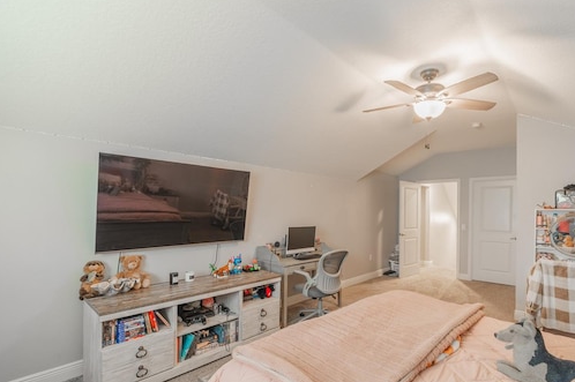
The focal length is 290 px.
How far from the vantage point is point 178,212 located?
305cm

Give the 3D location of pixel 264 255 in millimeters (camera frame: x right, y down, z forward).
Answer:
(-266, 851, 3767)

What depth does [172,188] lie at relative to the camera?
299 cm

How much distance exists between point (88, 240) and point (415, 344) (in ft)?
8.82

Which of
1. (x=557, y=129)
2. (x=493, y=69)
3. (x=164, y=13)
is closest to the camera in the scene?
(x=164, y=13)

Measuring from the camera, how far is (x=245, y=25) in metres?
1.96

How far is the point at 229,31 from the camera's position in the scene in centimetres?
199

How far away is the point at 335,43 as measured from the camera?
7.09 feet

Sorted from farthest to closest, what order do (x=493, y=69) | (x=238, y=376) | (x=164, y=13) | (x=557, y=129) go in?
(x=557, y=129), (x=493, y=69), (x=164, y=13), (x=238, y=376)

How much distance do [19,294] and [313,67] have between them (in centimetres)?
286

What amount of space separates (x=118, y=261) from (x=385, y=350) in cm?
246

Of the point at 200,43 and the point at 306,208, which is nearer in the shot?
the point at 200,43

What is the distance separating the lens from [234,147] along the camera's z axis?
11.0ft

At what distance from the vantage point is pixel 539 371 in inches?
43.2

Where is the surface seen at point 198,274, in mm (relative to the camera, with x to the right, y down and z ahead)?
(-963, 934, 3288)

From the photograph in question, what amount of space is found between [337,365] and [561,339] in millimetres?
1335

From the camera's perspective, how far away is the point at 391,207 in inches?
242

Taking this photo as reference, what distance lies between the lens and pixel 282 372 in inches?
46.0

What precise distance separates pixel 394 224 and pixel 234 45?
5226mm

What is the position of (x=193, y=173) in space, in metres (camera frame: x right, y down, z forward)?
(-0.93, -0.16, 3.12)

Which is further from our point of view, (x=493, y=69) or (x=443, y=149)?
(x=443, y=149)

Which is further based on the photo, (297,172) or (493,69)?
(297,172)

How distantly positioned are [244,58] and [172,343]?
7.61ft
